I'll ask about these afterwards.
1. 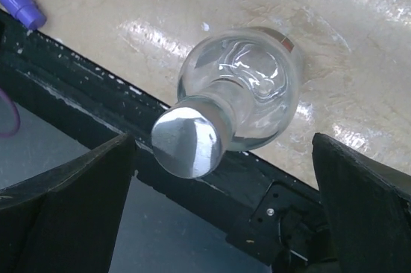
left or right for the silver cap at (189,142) left
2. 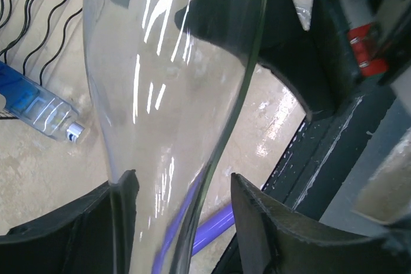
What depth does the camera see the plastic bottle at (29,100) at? ~0.385 m
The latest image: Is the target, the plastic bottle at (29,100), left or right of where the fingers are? left
